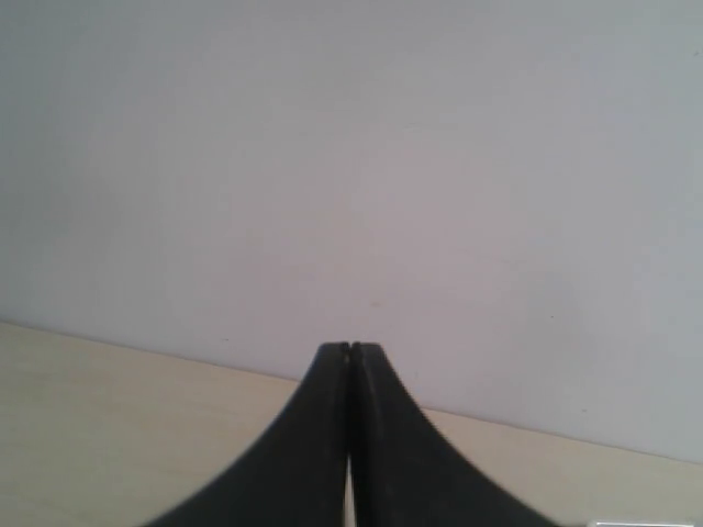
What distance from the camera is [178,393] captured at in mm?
605

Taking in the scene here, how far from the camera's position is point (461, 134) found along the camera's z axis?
61.8cm

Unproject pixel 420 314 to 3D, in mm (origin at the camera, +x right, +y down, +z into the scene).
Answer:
(90, 96, 688)

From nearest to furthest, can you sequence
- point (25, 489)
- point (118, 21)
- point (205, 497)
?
point (205, 497), point (25, 489), point (118, 21)

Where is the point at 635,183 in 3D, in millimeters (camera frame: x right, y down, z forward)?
(335, -65, 640)

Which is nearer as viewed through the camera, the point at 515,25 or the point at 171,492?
the point at 171,492

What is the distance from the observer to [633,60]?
59.6cm

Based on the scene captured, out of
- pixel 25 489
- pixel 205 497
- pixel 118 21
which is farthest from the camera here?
pixel 118 21

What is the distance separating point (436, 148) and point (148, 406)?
0.42 metres

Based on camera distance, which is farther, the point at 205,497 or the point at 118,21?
the point at 118,21

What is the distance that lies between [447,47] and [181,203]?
34.8 cm

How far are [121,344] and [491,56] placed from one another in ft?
1.83

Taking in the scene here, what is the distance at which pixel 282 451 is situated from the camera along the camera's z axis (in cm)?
7.1

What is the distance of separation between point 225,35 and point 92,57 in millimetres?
144

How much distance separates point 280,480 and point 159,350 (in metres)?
0.68

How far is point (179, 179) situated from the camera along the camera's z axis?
626 mm

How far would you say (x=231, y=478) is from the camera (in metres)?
0.07

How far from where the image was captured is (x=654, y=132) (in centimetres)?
62.1

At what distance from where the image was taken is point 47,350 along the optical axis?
0.63m

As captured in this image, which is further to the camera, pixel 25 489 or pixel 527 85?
pixel 527 85

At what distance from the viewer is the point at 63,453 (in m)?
0.47

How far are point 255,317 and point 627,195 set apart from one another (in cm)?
47.4

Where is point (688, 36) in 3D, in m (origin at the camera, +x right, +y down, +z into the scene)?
(0.366, -0.218, 0.589)
